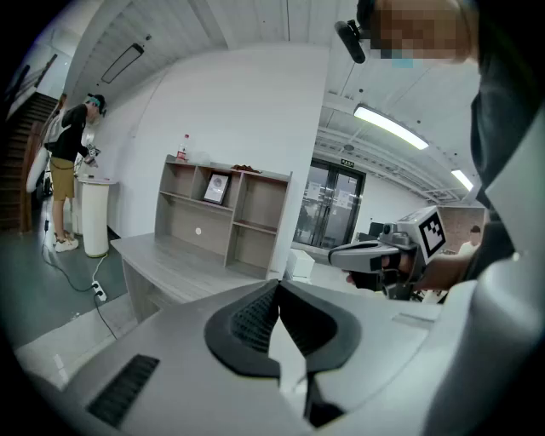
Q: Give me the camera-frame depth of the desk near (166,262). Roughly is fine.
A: 56 cm
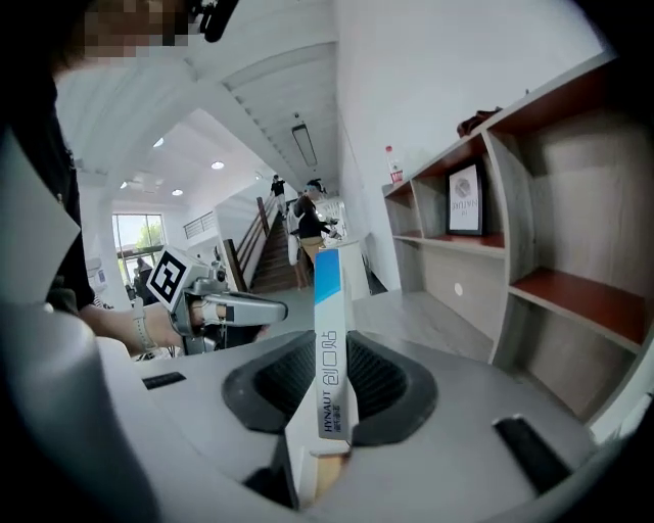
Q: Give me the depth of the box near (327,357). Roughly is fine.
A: 10 cm
